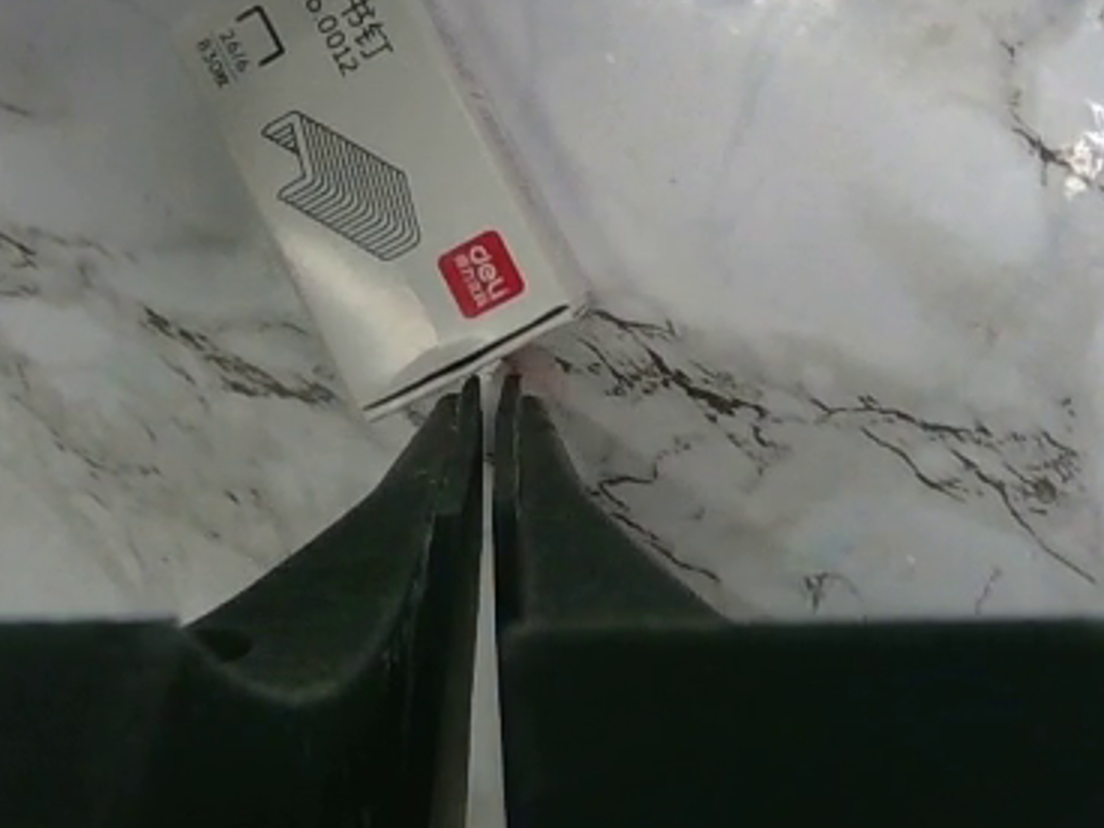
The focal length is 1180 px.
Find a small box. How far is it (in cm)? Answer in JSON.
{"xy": [427, 265], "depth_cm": 14.3}
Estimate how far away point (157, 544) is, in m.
0.172
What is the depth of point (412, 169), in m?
0.143
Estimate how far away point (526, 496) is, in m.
0.107
